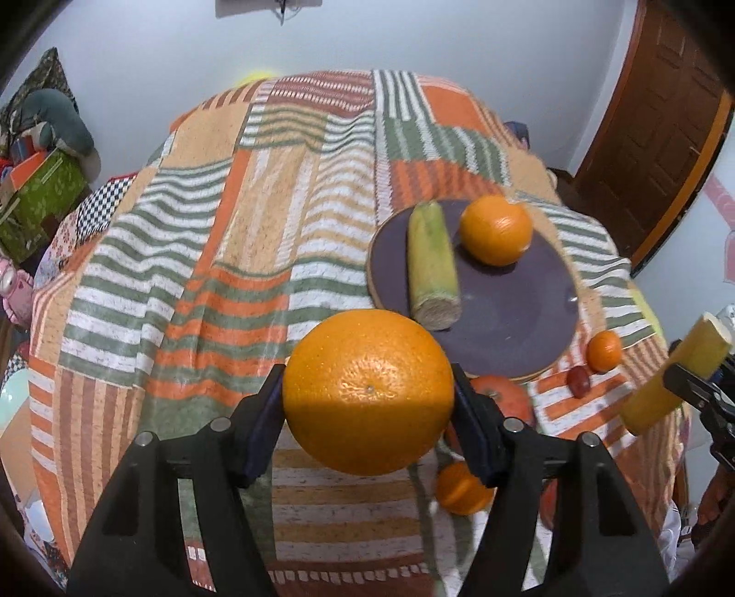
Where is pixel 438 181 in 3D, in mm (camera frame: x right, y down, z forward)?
(83, -135, 307)

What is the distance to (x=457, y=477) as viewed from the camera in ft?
0.40

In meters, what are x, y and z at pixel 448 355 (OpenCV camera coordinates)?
(0.055, 0.041, 0.185)

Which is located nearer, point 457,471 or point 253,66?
point 457,471

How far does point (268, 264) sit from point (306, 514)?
0.20 metres

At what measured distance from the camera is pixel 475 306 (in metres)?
0.22

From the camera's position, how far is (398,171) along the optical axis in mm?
318

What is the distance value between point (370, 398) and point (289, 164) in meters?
0.30

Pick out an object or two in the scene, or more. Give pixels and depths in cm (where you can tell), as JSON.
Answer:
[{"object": "orange", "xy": [497, 229], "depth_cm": 20.9}, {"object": "dark round plate", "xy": [510, 317], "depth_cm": 21.3}, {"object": "wooden door", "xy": [657, 114]}]

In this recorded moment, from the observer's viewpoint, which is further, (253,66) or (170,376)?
(253,66)

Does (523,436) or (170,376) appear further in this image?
(170,376)

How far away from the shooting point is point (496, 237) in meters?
0.21

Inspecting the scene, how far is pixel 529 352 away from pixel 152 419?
10.98 inches

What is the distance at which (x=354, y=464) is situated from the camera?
81mm

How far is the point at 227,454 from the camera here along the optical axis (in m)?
0.06

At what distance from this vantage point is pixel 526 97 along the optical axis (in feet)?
3.65

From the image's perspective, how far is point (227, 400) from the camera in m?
0.16

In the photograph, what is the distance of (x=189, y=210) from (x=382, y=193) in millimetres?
222
